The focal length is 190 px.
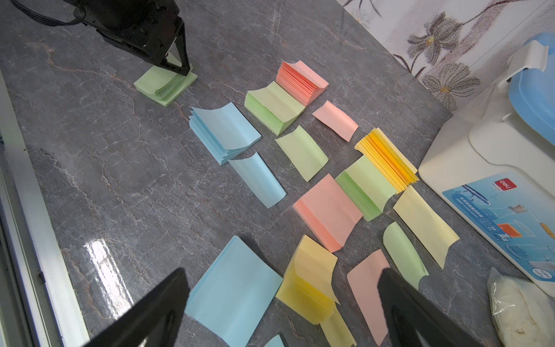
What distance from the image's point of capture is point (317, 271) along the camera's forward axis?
247 millimetres

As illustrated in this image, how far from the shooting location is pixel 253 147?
316 mm

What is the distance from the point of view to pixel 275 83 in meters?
0.376

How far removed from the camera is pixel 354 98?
1.392 feet

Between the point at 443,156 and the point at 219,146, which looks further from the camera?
the point at 443,156

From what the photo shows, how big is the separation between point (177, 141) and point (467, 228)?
1.646 ft

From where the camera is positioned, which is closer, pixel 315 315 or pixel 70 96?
pixel 315 315

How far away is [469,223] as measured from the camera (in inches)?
13.59

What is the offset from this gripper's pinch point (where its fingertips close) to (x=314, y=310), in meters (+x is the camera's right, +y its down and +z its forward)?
(0.033, 0.089, 0.110)

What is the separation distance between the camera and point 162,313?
7.9cm

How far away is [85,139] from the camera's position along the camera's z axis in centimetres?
26.2

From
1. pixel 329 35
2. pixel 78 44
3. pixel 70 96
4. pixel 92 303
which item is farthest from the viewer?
pixel 329 35

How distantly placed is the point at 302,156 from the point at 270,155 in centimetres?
5.4

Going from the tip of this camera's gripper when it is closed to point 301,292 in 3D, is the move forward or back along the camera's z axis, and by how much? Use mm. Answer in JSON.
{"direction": "forward", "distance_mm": 108}

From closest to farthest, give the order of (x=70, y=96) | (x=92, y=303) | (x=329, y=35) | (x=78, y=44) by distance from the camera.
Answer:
(x=92, y=303) < (x=70, y=96) < (x=78, y=44) < (x=329, y=35)

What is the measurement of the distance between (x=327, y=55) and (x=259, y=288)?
47.2 cm

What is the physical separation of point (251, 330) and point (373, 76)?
1.701ft

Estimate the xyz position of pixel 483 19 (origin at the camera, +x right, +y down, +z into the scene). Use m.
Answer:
(0.399, -0.276, 0.385)

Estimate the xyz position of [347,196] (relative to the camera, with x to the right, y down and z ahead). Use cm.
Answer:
(9.9, 4.0, 29.8)

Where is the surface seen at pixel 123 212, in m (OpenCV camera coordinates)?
(-0.193, 0.049, 0.237)

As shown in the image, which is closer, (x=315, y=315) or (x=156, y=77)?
(x=315, y=315)

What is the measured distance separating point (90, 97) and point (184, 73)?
13.7 cm

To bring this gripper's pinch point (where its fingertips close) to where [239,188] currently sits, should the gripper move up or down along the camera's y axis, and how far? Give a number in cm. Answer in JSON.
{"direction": "up", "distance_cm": 2.4}

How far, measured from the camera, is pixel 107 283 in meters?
0.206

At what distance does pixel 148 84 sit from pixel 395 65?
1.853 ft

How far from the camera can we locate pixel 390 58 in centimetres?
52.4

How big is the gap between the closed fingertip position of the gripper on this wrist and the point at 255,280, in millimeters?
150
